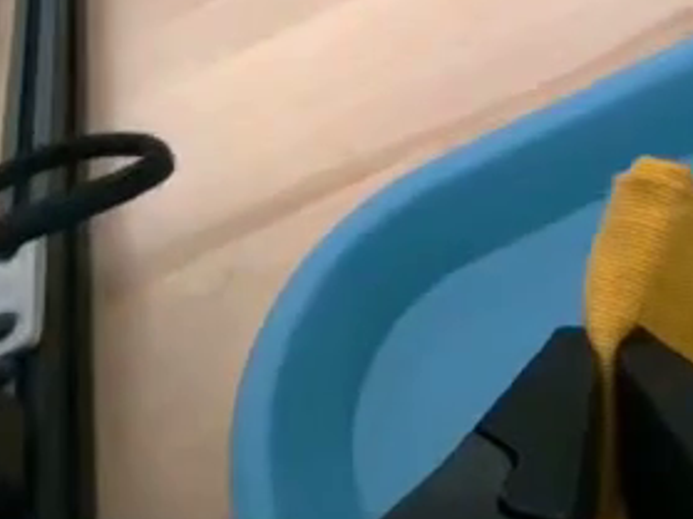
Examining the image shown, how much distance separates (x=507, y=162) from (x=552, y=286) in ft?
0.118

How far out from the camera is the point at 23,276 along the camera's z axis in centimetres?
24.6

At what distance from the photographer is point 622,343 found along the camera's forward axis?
95 millimetres

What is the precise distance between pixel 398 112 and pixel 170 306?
0.090m

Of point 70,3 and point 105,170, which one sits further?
point 70,3

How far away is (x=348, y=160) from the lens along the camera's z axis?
256 mm

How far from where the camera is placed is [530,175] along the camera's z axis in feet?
0.691

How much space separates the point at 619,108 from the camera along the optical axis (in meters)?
0.203

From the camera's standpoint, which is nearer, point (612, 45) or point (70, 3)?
point (612, 45)

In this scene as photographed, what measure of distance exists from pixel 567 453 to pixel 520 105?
0.607 ft

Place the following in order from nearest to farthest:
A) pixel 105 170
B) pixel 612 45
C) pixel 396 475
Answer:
pixel 396 475, pixel 612 45, pixel 105 170

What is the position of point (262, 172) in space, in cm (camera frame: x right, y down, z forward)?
(-2.5, -2.8, 26.8)

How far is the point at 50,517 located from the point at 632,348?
5.97 inches

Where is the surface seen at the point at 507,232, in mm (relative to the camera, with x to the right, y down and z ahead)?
(43, -7, 212)

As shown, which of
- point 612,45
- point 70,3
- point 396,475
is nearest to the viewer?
point 396,475

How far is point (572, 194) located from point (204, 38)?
0.583ft

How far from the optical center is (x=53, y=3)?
0.351 m

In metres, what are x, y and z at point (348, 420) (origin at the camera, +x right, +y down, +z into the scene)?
(0.002, 0.038, 0.198)

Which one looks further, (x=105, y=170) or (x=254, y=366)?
(x=105, y=170)

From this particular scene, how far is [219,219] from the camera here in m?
0.263

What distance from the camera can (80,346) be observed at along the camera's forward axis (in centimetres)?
24.2

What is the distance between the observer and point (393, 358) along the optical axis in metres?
0.205

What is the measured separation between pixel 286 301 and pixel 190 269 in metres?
0.062
